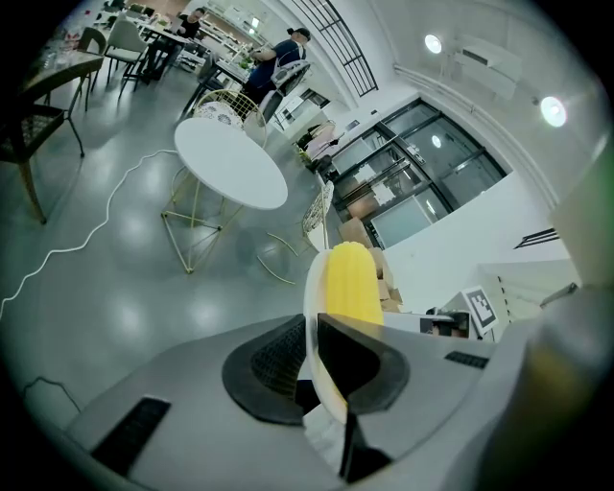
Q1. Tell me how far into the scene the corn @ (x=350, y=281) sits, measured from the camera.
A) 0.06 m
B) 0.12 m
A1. B

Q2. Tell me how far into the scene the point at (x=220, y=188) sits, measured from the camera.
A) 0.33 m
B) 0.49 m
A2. A

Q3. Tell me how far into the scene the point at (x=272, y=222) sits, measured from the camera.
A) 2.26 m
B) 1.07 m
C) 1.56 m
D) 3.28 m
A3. C

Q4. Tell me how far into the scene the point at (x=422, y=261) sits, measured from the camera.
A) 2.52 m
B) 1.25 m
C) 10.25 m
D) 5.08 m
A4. A

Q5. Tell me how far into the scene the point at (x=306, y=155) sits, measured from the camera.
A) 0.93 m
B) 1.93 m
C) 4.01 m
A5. C

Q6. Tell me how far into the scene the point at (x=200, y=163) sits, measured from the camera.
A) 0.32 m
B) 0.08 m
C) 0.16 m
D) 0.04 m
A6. A

